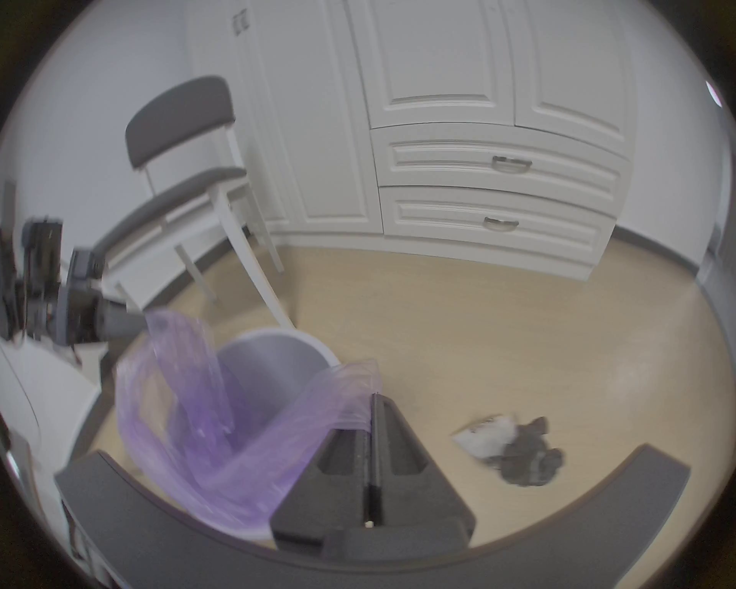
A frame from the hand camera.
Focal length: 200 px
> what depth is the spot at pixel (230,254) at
1066 millimetres or so.
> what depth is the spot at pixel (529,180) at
402 millimetres or so.
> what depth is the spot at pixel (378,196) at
630 millimetres or so.
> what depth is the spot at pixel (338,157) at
575 millimetres or so.
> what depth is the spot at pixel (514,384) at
340 millimetres or so.
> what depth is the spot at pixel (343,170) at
603 millimetres or so.
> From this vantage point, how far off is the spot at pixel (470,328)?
It's 468 millimetres away.
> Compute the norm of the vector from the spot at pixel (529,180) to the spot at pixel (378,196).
Straight line: 463 millimetres.
